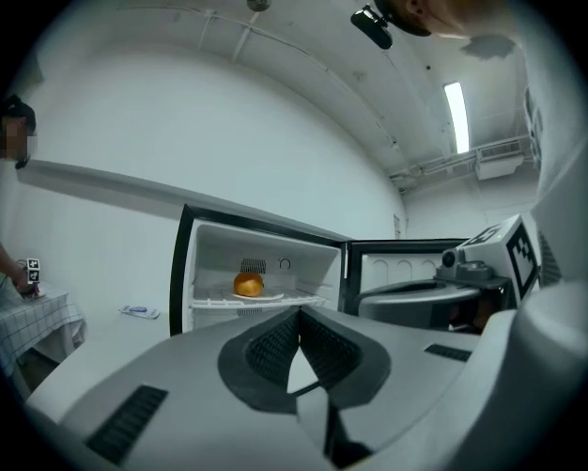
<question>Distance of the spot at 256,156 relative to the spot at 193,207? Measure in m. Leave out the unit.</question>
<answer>0.95</answer>
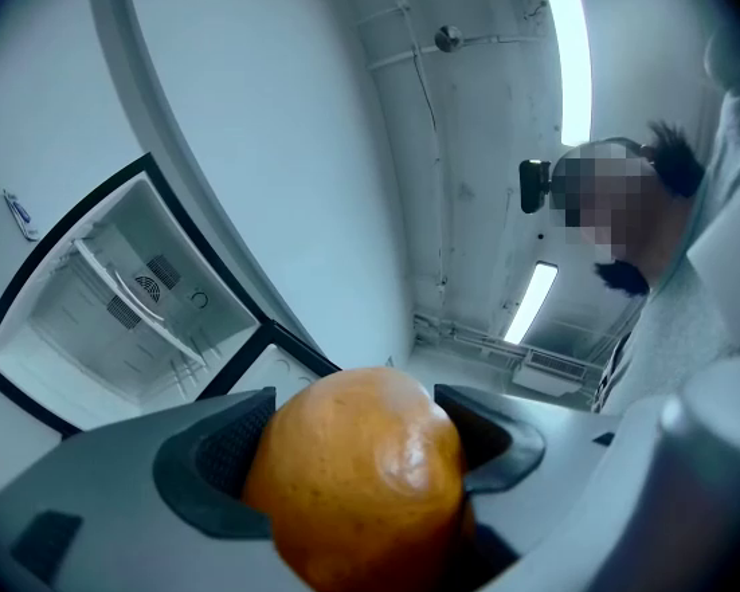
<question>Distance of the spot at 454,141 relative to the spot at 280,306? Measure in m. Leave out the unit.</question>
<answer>2.13</answer>
